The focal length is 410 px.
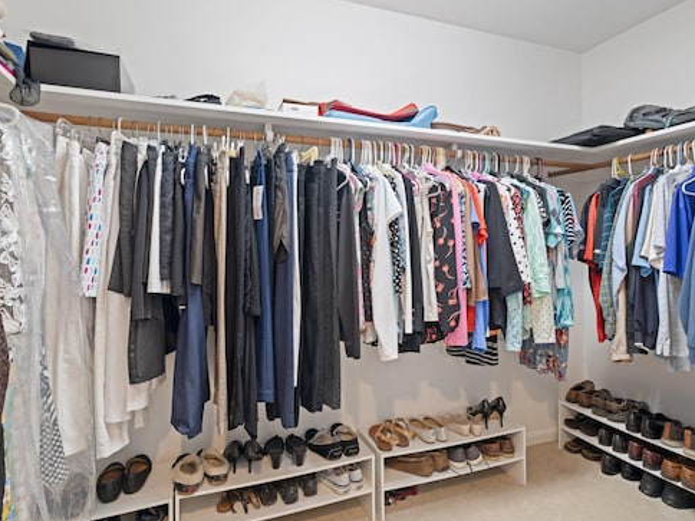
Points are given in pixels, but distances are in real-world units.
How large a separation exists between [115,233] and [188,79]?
3.03ft

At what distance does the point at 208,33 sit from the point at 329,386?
5.55ft

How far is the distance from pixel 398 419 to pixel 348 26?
2.12 meters

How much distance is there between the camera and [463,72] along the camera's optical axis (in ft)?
7.80

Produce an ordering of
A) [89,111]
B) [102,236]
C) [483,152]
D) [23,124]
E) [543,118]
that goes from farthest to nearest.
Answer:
[543,118], [483,152], [89,111], [102,236], [23,124]

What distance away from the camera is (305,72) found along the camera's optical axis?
2074 mm

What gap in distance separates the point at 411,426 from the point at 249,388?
117cm

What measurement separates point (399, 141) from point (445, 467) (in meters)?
1.65

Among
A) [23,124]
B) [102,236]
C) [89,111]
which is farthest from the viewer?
[89,111]

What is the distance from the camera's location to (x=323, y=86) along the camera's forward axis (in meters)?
2.11

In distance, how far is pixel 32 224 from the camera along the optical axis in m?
0.90

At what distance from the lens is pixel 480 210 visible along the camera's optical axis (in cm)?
169

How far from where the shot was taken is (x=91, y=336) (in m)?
1.38

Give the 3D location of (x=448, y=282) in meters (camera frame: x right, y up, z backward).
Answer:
(0.40, -0.08, -1.60)

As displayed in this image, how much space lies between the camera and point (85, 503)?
3.30ft

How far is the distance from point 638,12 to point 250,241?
247 centimetres

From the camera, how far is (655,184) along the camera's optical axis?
1.67 m

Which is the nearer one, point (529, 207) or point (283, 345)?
point (283, 345)

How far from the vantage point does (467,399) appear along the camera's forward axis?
2456mm

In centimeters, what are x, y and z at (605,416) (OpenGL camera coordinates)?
(146, -88, -228)

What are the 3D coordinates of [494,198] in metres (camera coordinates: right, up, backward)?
(0.63, 0.26, -1.71)

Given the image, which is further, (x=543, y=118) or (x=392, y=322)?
(x=543, y=118)

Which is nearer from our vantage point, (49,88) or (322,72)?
(49,88)
